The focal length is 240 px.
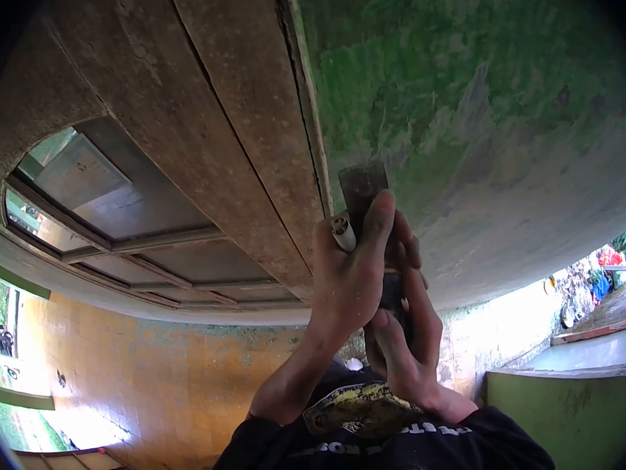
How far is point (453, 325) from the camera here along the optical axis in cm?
149.4

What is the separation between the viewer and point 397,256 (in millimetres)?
186

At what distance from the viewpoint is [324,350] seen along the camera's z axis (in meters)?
0.184

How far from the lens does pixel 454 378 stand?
1305 mm

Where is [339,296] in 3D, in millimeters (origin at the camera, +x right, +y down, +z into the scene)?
(19, 44, 167)

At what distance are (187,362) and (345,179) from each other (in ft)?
6.906

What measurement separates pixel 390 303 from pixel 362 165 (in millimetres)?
114

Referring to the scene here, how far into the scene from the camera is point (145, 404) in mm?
1402

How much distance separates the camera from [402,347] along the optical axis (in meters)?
0.170

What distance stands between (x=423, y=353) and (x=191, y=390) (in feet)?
6.729

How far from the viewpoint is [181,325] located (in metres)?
1.759

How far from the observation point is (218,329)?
5.560 ft

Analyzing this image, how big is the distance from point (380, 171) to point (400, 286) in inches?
3.73

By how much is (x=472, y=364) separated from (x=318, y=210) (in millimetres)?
1889

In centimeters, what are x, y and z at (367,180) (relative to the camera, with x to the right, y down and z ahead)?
(4.2, -4.2, 18.0)

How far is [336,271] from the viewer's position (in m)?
0.169

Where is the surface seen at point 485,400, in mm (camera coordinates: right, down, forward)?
(1390, 1313, 1205)
